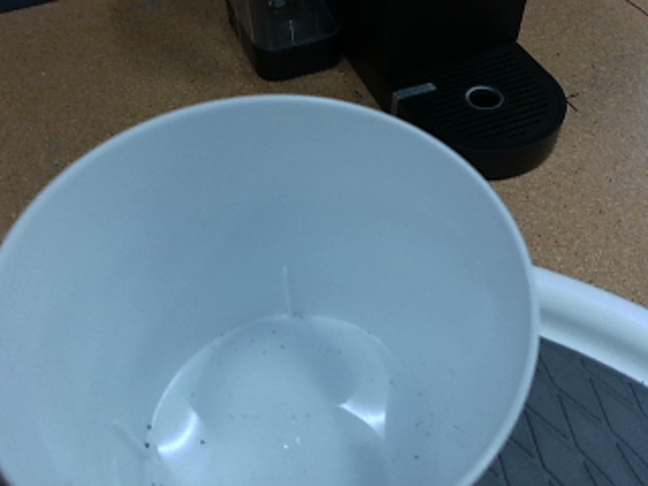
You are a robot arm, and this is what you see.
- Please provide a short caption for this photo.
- Open white container near a black appliance
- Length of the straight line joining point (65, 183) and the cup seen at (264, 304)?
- 6.4 cm
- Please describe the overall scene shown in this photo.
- A white, round, open container dominates the foreground, with a few small dark specks visible inside it. Behind it, a black appliance resembling a coffee machine stands on a speckled brown surface. Part of a dark grey patterned surface with a white rim is visible at the lower right.
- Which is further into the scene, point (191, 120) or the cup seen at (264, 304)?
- The cup seen at (264, 304)
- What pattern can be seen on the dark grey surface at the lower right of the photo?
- The dark grey surface is marked with a geometric pattern of angled lines.
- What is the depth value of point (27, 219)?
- 8.7 cm
